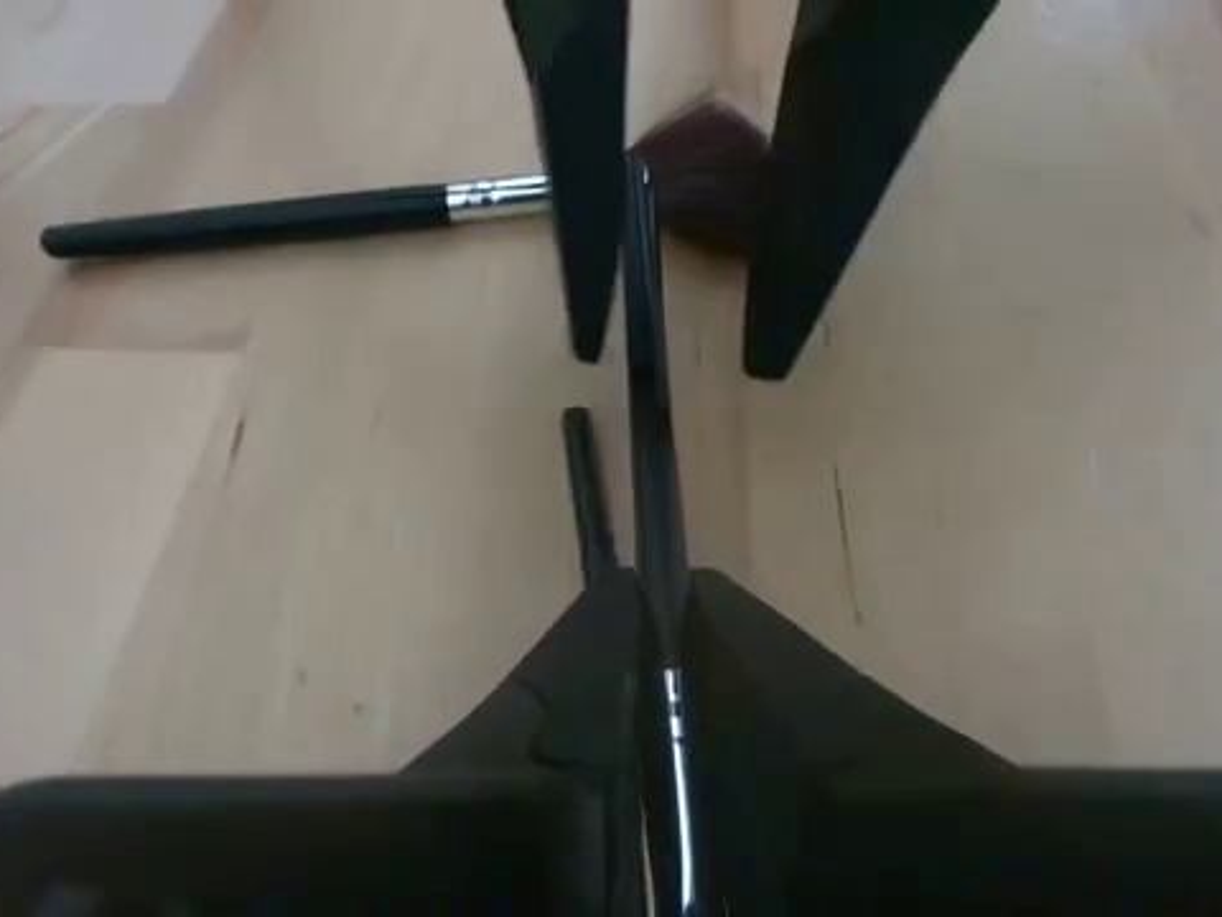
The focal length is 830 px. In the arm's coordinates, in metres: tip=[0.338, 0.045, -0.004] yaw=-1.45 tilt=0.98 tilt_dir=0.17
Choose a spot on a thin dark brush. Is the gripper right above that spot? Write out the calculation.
Thin dark brush: pixel (653, 459)
Spot straight below the gripper: (664, 633)
Gap right in the picture ≈ -0.001 m
Gap up in the picture ≈ 0.026 m
Picture right, in the arm's axes = (cos(yaw), sin(yaw)) = (cos(-1.45), sin(-1.45)) = (0.121, -0.993)
Picture up, in the arm's axes = (-sin(yaw), cos(yaw)) = (0.993, 0.121)
Move = gap right × picture right + gap up × picture up = -0.001 × (0.121, -0.993) + 0.026 × (0.993, 0.121) = (0.026, 0.004) m
New position = tip + move = (0.338, 0.045) + (0.026, 0.004) = (0.364, 0.049) m
Distance to move = √(0.026² + 0.004²) = 0.026 m
Lined up (within 0.02 m)? 0.026 ≥ 0.02, so no
